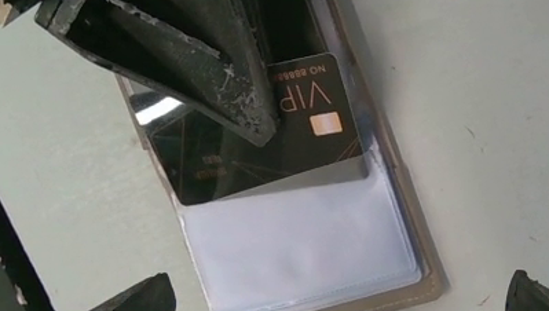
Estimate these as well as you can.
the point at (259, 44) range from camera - 21.2cm
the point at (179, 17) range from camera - 20.5cm
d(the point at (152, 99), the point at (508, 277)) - 16.5cm
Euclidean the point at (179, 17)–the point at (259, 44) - 2.8cm
